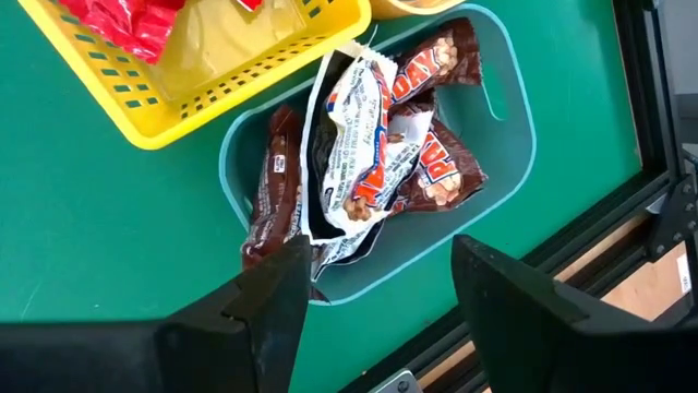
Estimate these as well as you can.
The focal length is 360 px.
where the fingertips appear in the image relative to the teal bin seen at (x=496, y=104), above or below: Below.
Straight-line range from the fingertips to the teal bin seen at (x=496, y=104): 14 centimeters.
